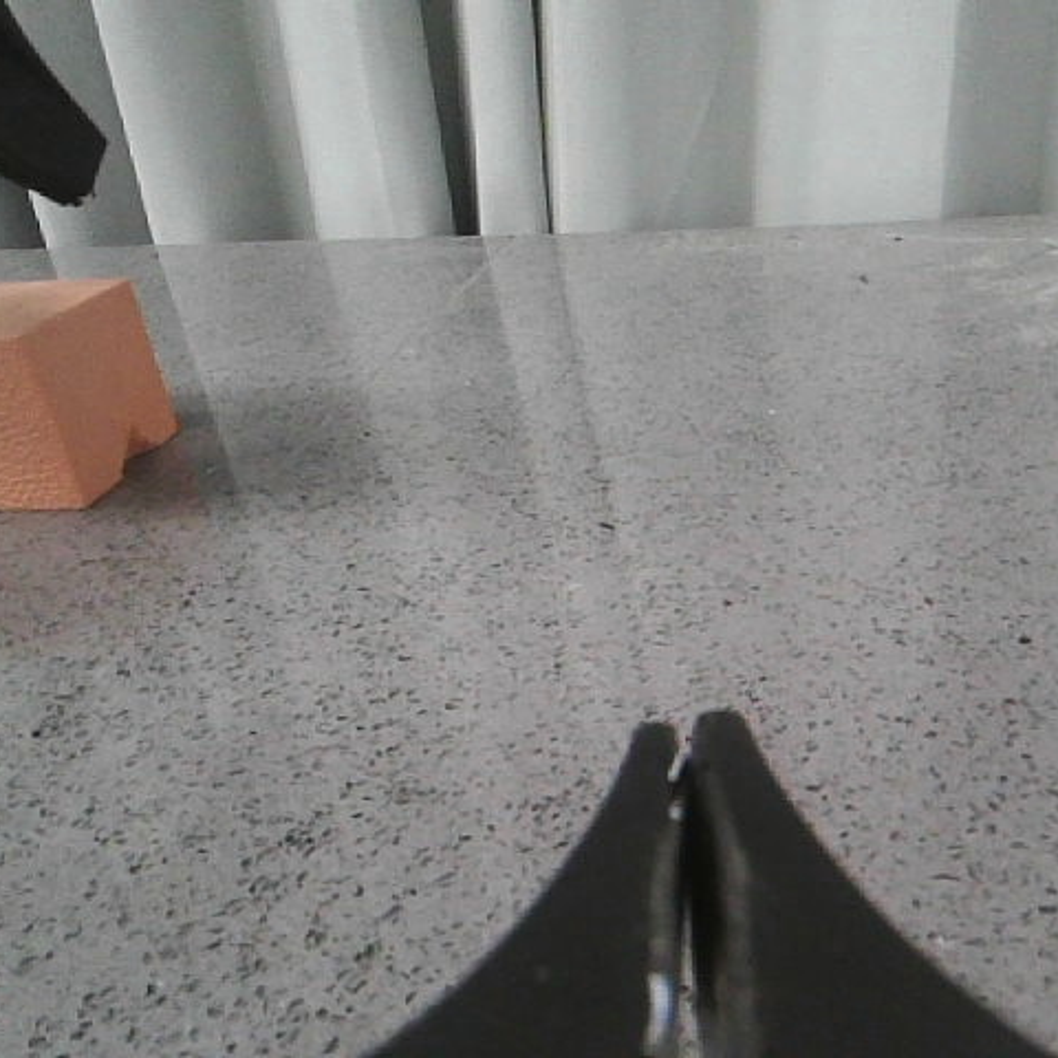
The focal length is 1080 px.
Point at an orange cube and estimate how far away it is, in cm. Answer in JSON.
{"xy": [78, 397], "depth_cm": 35.4}
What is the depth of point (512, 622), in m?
0.285
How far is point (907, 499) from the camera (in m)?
0.331
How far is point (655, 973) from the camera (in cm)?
6.9
